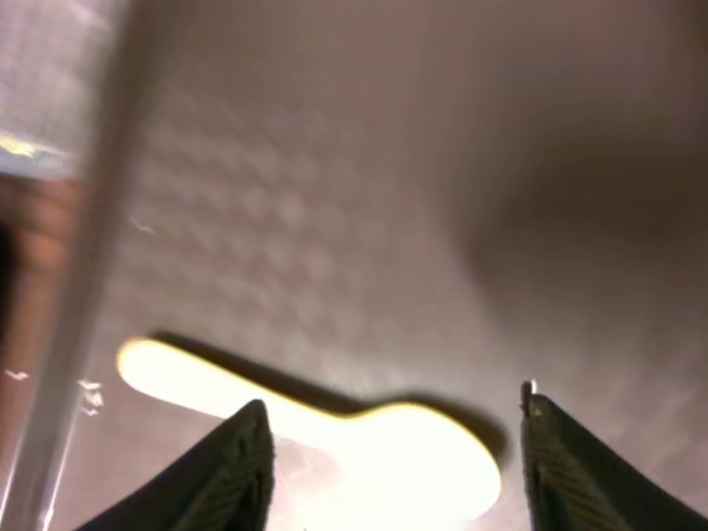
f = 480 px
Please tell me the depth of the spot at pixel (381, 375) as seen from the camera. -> about 18.7 cm
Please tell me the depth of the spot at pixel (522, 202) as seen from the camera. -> about 17.5 cm
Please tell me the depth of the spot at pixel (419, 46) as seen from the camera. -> about 19.2 cm
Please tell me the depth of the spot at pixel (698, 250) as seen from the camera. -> about 15.5 cm
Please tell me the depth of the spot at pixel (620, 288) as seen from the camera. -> about 16.2 cm
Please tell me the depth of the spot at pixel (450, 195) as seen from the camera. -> about 18.3 cm
